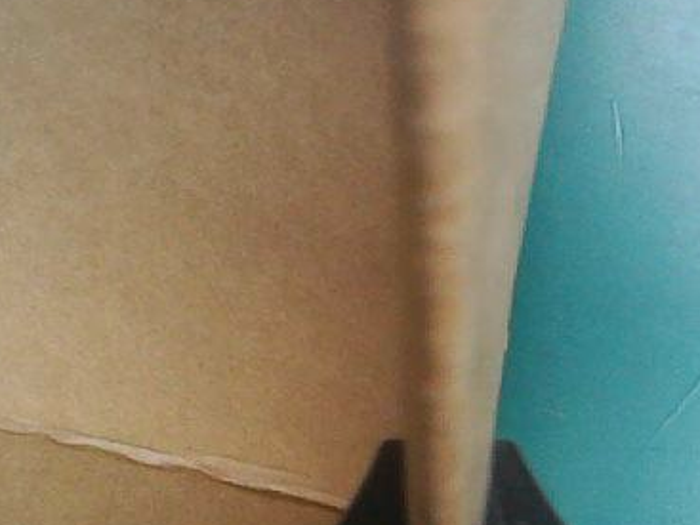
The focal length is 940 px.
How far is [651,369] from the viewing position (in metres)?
0.196

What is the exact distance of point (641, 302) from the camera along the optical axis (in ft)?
0.639

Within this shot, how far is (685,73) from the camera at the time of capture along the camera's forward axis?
187 mm

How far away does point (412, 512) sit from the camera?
0.321 feet

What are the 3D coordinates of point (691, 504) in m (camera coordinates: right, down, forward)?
(0.073, 0.052, 0.198)

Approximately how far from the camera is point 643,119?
0.622ft

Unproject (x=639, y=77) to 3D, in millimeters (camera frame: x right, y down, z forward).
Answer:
(59, -38, 189)

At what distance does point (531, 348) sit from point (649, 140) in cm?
5.1

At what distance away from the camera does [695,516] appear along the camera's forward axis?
0.198 meters

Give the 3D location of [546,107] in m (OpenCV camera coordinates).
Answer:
(0.040, -0.032, 0.190)

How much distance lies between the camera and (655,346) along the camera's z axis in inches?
7.68

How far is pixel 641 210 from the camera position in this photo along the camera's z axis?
0.192 m

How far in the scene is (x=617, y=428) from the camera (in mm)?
200
